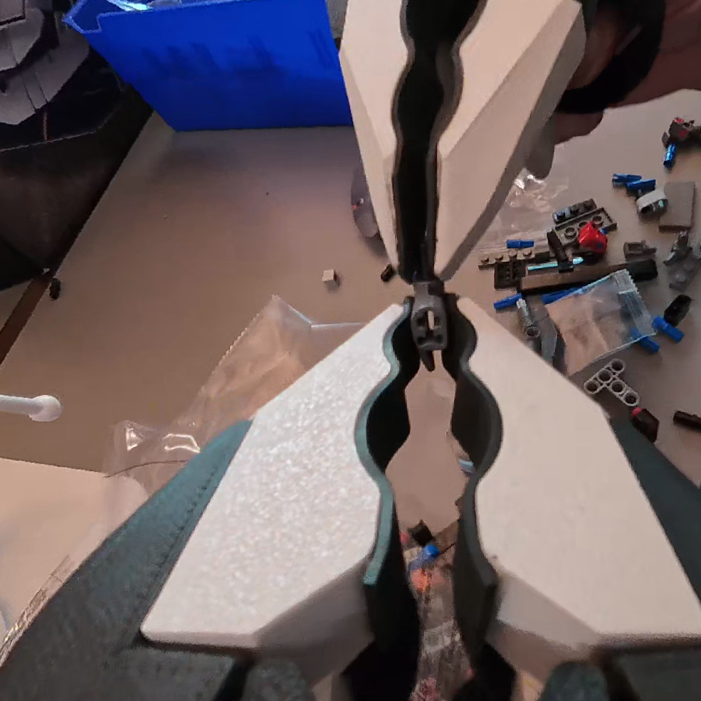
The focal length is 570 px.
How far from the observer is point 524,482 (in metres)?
0.08

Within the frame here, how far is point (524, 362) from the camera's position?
10.5 cm

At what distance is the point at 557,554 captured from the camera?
0.07m

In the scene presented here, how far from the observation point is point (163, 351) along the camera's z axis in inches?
14.97

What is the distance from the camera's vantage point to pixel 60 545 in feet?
1.07

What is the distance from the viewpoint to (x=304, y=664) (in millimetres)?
68

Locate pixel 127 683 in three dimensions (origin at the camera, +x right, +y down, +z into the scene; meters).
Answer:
(-0.022, 0.034, 0.062)

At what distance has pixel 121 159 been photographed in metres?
0.52

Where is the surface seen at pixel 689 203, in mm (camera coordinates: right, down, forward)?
(183, -78, 285)

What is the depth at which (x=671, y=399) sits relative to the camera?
242 millimetres

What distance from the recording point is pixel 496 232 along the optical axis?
32.8 centimetres
